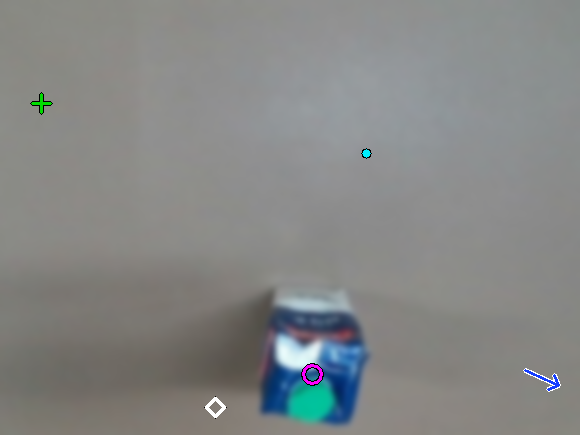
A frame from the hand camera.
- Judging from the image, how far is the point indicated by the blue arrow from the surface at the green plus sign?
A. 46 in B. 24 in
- B
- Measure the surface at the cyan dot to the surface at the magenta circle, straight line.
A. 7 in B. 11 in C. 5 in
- B
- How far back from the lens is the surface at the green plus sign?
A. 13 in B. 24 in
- B
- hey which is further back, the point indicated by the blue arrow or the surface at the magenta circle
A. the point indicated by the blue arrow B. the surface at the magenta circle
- A
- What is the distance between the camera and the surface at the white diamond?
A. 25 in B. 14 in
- A
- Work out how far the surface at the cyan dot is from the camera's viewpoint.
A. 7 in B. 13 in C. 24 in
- C
